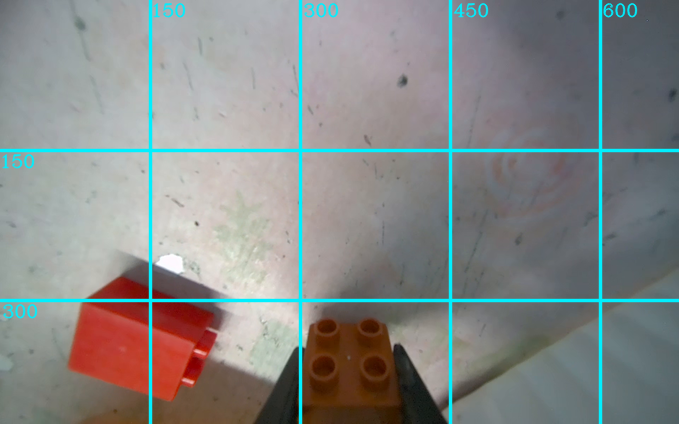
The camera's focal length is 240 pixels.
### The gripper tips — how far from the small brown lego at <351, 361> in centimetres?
1.5 cm

